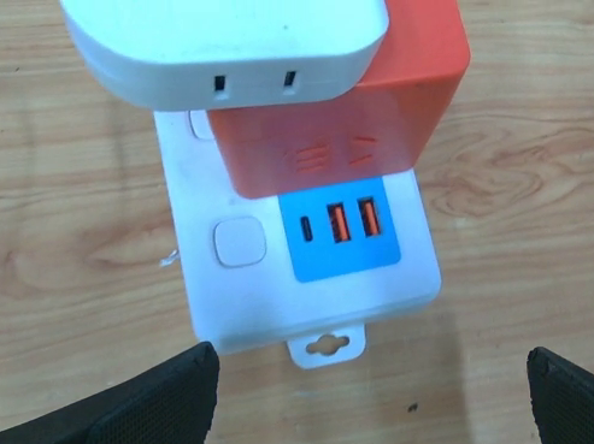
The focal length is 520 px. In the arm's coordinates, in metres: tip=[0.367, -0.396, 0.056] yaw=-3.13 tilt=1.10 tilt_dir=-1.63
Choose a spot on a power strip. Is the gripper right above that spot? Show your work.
Power strip: pixel (309, 264)
Where the gripper would land: (356, 368)
Offset right in the image ≈ -0.019 m
Offset up in the image ≈ 0.029 m
Image right, in the arm's axes = (cos(yaw), sin(yaw)) = (cos(-3.13), sin(-3.13)) = (-1.000, -0.012)
Image up, in the arm's axes = (-sin(yaw), cos(yaw)) = (0.012, -1.000)
Move = offset right × image right + offset up × image up = -0.019 × (-1.000, -0.012) + 0.029 × (0.012, -1.000) = (0.019, -0.029) m
Target = tip + move = (0.367, -0.396) + (0.019, -0.029) = (0.386, -0.425) m
Length of the move = √(0.019² + (-0.029)²) = 0.035 m
Lined up (within 0.02 m)? 0.035 ≥ 0.02, so no
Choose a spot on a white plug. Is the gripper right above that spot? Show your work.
White plug: pixel (192, 54)
Where the gripper would land: (356, 368)
Offset right in the image ≈ -0.040 m
Offset up in the image ≈ 0.041 m
Image right, in the arm's axes = (cos(yaw), sin(yaw)) = (cos(-3.13), sin(-3.13)) = (-1.000, -0.012)
Image up, in the arm's axes = (-sin(yaw), cos(yaw)) = (0.012, -1.000)
Move = offset right × image right + offset up × image up = -0.040 × (-1.000, -0.012) + 0.041 × (0.012, -1.000) = (0.040, -0.041) m
Target = tip + move = (0.367, -0.396) + (0.040, -0.041) = (0.407, -0.437) m
Length of the move = √(0.040² + (-0.041)²) = 0.057 m
Lined up (within 0.02 m)? 0.057 ≥ 0.02, so no
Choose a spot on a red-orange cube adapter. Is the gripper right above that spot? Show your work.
Red-orange cube adapter: pixel (294, 147)
Where the gripper would land: (356, 368)
Offset right in the image ≈ -0.024 m
Offset up in the image ≈ 0.050 m
Image right, in the arm's axes = (cos(yaw), sin(yaw)) = (cos(-3.13), sin(-3.13)) = (-1.000, -0.012)
Image up, in the arm's axes = (-sin(yaw), cos(yaw)) = (0.012, -1.000)
Move = offset right × image right + offset up × image up = -0.024 × (-1.000, -0.012) + 0.050 × (0.012, -1.000) = (0.025, -0.050) m
Target = tip + move = (0.367, -0.396) + (0.025, -0.050) = (0.392, -0.446) m
Length of the move = √(0.025² + (-0.050)²) = 0.056 m
Lined up (within 0.02 m)? 0.056 ≥ 0.02, so no
